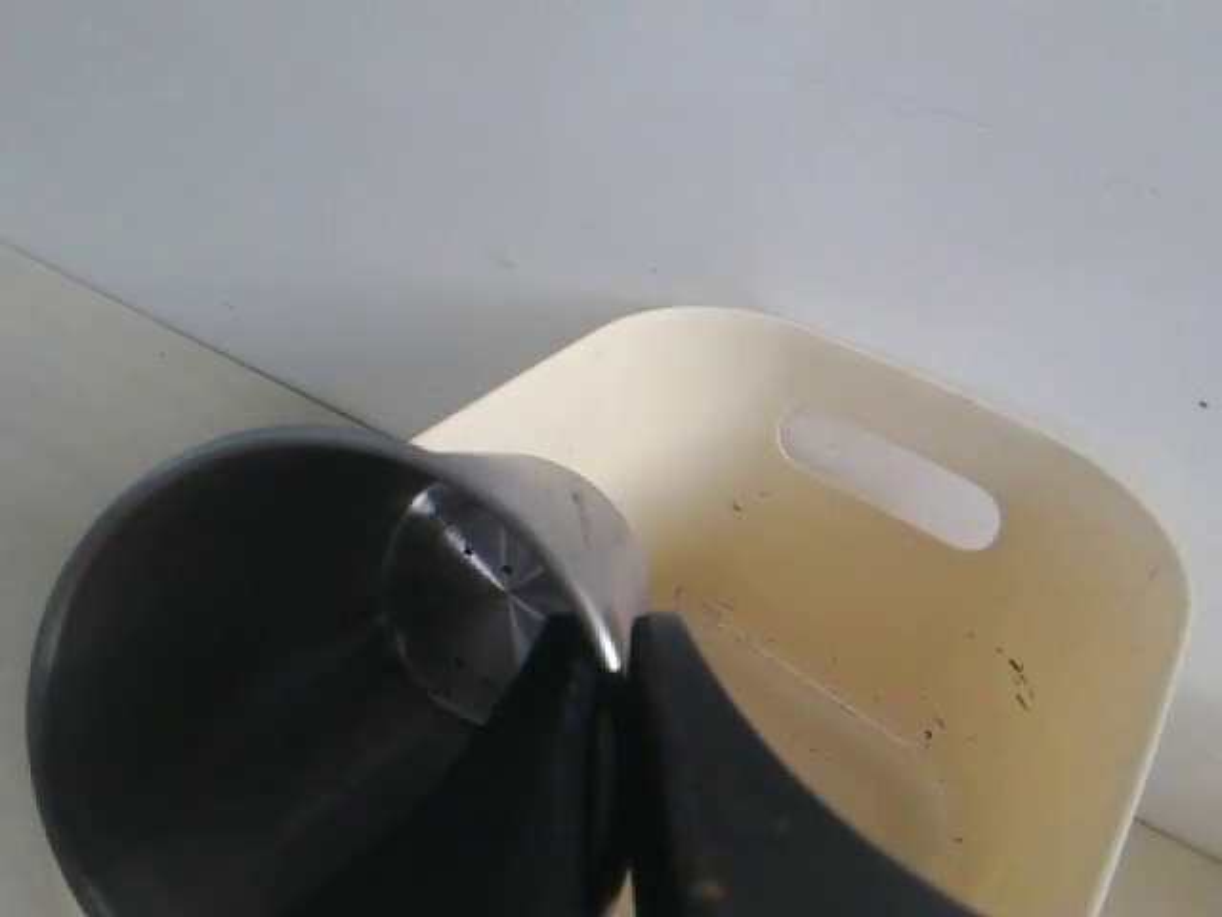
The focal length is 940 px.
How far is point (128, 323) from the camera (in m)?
0.539
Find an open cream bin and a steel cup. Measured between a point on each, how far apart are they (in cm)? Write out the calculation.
Open cream bin: at (993, 650), depth ≈ 30.7 cm
Steel cup: at (287, 669), depth ≈ 15.1 cm
Gap in the image plane ≈ 17.9 cm
Depth gap = 30.7 − 15.1 = 15.6 cm
Distance = √(gap in the image plane² + depth gap²) = √(17.9² + 15.6²) = 23.7 cm
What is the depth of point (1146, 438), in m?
0.266
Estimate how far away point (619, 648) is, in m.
0.104
